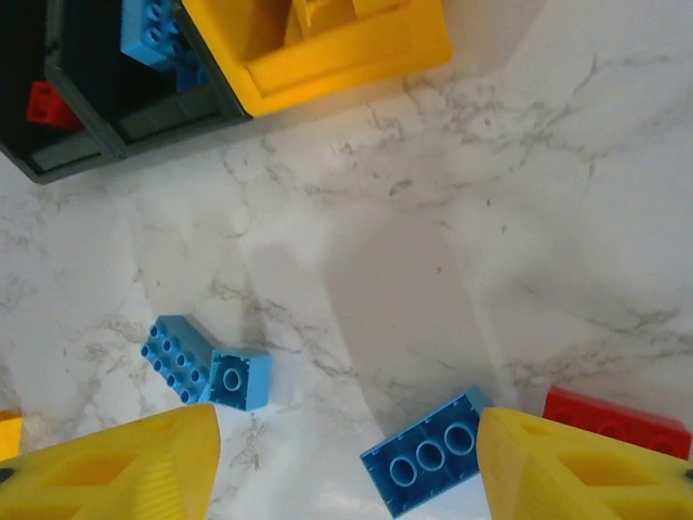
> What is the Euclidean distance between the red brick near (615, 423) and the blue brick near (425, 464), in centimetres? Roughly is fine.
The 3D distance between the red brick near (615, 423) and the blue brick near (425, 464) comes to 8 centimeters.
> which one is more distant the blue brick near (425, 464) or the red brick near (615, 423)
Of the blue brick near (425, 464) and the red brick near (615, 423), the more distant from the viewpoint is the blue brick.
> Using depth, how far is the surface at (523, 424) from the surface at (462, 479), in centimetres? Roughly is fine.
Going straight from the surface at (523, 424) to the surface at (462, 479) covers 12 centimeters.
> depth from camera for the surface at (293, 216)
I need it in centimetres. Roughly is fine.
The depth of the surface at (293, 216) is 27 centimeters.
> Using depth, how far is the surface at (283, 458) from the surface at (472, 219), in centimetres? Roughly is fine.
A straight line from the surface at (283, 458) to the surface at (472, 219) would be 18 centimeters long.
> What distance is the surface at (523, 424) from the camera at, in centimetres? Roughly is fine.
The surface at (523, 424) is at a depth of 8 centimeters.
> Let me know the depth of the surface at (283, 458). I need it in centimetres. Roughly is fine.
The estimated depth of the surface at (283, 458) from the camera is 25 centimeters.
> Is the surface at (245, 416) at less than 11 centimeters from the camera? True or false?
False
